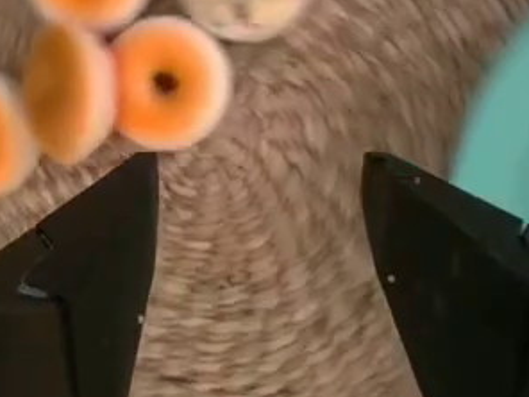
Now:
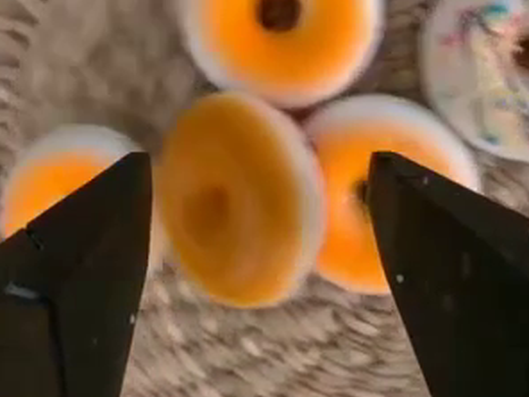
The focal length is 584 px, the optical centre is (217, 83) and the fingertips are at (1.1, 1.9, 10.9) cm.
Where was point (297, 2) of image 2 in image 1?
out of view
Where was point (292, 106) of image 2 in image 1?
[103, 31]
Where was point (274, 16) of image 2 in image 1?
out of view
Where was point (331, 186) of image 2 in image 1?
[128, 78]
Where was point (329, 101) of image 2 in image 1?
[126, 24]
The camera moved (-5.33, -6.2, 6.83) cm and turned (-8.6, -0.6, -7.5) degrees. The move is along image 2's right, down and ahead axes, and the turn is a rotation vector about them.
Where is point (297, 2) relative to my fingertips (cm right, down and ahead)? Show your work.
In image 1: out of view, so can't triangulate
Depth by eye ≈ 14.0 cm
Right of the camera = (x - centre x) · depth / focal length = (297 - 217) · 14.0 / 584 = 1.9 cm
Down from the camera = (y - centre y) · depth / focal length = (2 - 83) · 14.0 / 584 = -1.9 cm
Offset = (right, down, depth) - fingertips = (1.9, -1.9, 14.0) - (1.1, 1.9, 10.9) = (0.8, -3.8, 3.1) cm
Between the fingers? no
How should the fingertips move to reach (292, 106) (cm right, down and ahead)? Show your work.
In image 1: (103, 31)
Lens distortion: small
Without the rotation = (103, 31) rotated by (8.6, 0.6, 7.5) degrees = (120, -73)
Shift in y = -73 - 106 = -179 px
Pixels from centre = -73 - 83 = -156 px
Depth = (focal length · move down - pixels from centre · move ahead) / shift = (584 · (-6.2) - (-156) · 6.83) / (-179) = (-3620.8 - (-1065.48)) / (-179) = -2555.32 / (-179) = 14.3 cm
Right of the camera = (x - centre x) · depth / focal length = (292 - 217) · 14.3 / 584 = 1.8 cm
Down from the camera = (y - centre y) · depth / focal length = (106 - 83) · 14.3 / 584 = 0.6 cm
Offset = (right, down, depth) - fingertips = (1.8, 0.6, 14.3) - (1.1, 1.9, 10.9) = (0.7, -1.3, 3.4) cm
Between the fingers? no
